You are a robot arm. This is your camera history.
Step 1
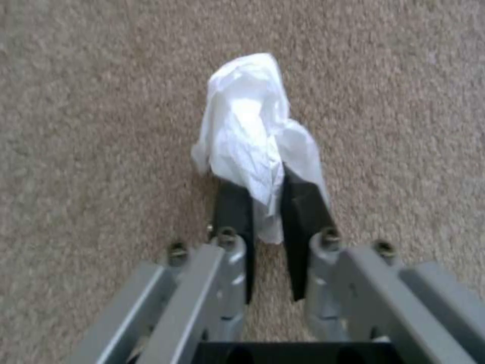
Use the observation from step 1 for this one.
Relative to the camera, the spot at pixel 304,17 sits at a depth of 14.5 centimetres.
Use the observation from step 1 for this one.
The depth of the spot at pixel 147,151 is 12.5 centimetres.
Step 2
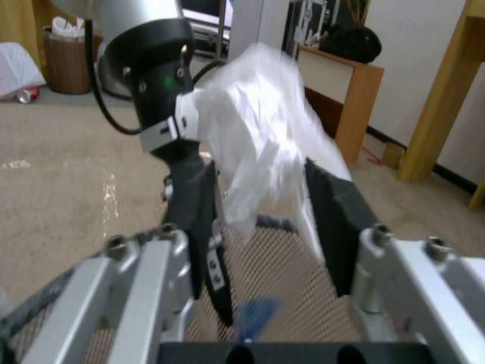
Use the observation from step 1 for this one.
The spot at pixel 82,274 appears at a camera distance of 11.7 centimetres.
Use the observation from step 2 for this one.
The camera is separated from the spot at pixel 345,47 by 137.0 centimetres.
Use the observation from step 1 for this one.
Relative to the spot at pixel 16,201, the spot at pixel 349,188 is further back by 3.8 centimetres.
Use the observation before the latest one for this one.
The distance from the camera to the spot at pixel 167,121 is 12.7 centimetres.
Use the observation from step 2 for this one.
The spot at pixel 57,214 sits 76.1 centimetres from the camera.
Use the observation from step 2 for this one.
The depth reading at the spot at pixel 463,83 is 140.3 centimetres.
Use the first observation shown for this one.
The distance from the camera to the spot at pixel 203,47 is 13.2 centimetres.
